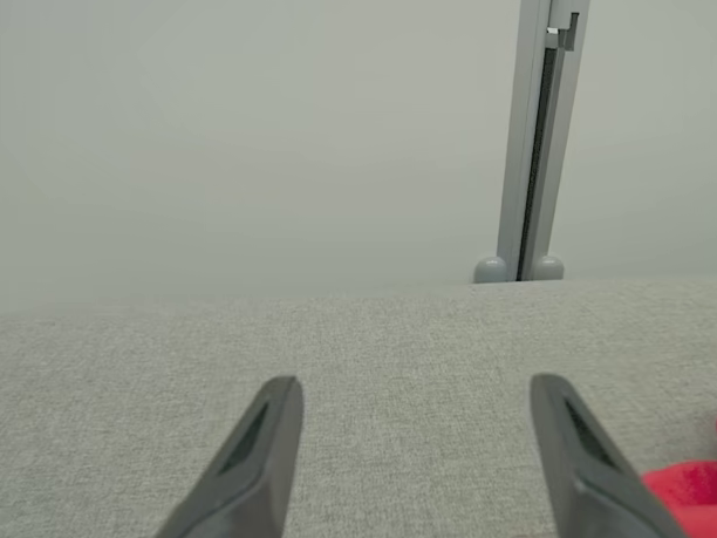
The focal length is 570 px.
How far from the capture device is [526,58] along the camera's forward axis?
613 mm

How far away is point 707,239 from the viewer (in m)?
0.70

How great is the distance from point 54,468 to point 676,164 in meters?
0.68

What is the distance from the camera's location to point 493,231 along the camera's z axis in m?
0.69

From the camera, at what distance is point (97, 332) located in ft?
1.11

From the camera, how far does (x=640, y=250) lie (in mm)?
704

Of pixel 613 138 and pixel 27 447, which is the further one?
pixel 613 138

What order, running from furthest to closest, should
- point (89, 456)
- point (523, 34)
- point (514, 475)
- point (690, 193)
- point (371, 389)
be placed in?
1. point (690, 193)
2. point (523, 34)
3. point (371, 389)
4. point (89, 456)
5. point (514, 475)

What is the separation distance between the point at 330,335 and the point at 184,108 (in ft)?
1.30

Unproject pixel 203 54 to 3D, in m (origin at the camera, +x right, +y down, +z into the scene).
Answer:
(-0.146, -0.203, 0.605)

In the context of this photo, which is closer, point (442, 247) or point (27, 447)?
point (27, 447)

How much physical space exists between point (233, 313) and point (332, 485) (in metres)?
0.17

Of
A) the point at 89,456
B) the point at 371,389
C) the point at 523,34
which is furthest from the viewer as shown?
the point at 523,34

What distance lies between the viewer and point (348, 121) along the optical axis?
2.078ft

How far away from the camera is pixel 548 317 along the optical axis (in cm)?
32.2

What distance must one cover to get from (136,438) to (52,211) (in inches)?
19.79

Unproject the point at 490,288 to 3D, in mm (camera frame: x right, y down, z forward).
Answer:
(85, 13, 368)

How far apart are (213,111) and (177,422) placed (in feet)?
1.45

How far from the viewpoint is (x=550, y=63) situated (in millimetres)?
629

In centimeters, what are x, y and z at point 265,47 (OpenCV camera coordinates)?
(-8.7, -21.1, 60.3)

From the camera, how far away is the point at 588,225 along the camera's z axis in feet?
2.26

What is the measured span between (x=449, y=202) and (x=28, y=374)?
48.1 centimetres

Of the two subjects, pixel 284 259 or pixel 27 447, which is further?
pixel 284 259
